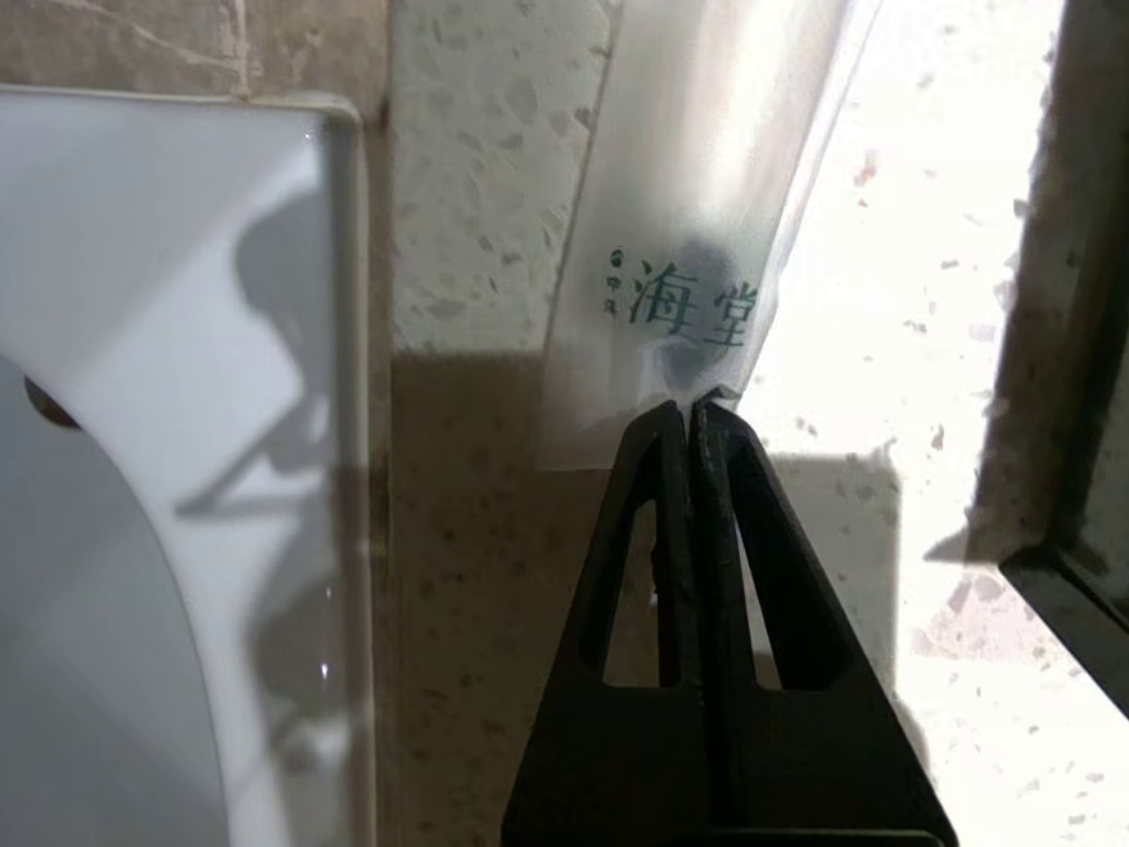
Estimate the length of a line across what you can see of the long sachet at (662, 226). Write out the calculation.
Physical size ≈ 3.3 cm
Opposite edges: (575, 206), (787, 256)
Size in pixels = sqrt((787 - 575)^2 + (256 - 206)^2) = 218 px
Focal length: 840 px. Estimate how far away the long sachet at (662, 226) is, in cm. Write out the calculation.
Depth = focal length * physical size / size in pixels = 840 * 3.3 / 218 = 12.7 cm
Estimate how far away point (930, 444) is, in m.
0.136
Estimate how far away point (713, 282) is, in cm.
12.4
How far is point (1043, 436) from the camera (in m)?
0.136
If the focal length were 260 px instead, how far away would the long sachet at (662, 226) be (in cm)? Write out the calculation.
Depth = focal length * physical size / size in pixels = 260 * 3.3 / 218 = 3.9 cm
